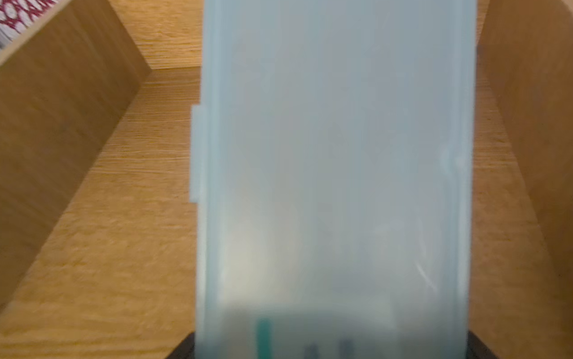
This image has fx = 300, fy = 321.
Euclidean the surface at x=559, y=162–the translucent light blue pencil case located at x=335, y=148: 128 millimeters.
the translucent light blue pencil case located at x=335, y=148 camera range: 78 millimeters.
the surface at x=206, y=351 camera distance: 75 millimeters.
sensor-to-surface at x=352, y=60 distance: 79 millimeters.
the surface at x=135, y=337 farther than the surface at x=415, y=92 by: 89 millimeters.
